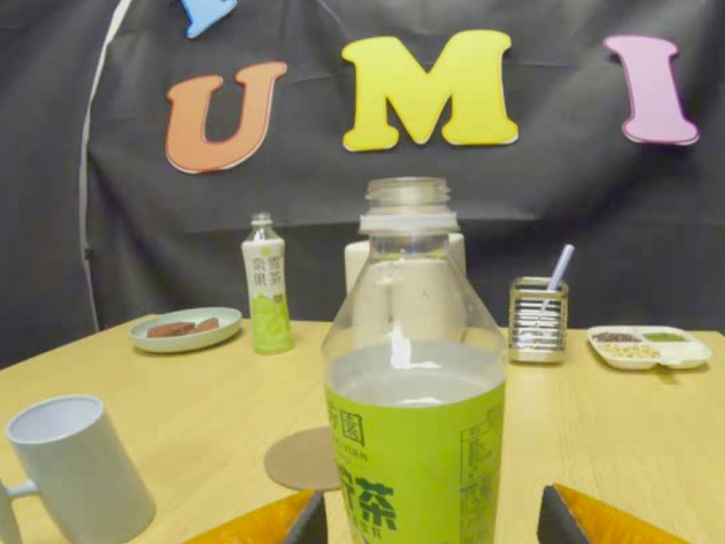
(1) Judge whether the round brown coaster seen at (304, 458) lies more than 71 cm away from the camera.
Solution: no
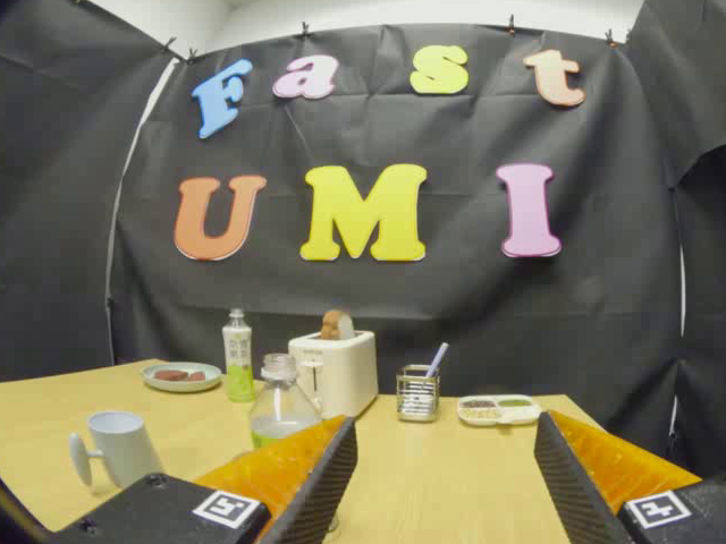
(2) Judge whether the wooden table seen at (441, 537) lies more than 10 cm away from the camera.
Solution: yes
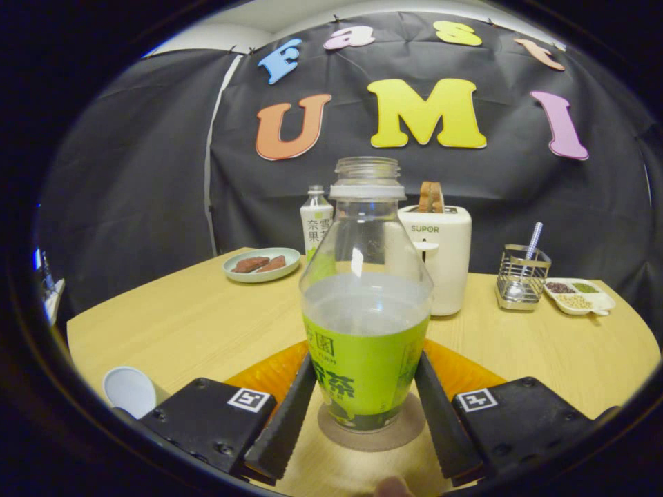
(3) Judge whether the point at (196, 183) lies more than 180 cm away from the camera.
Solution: no
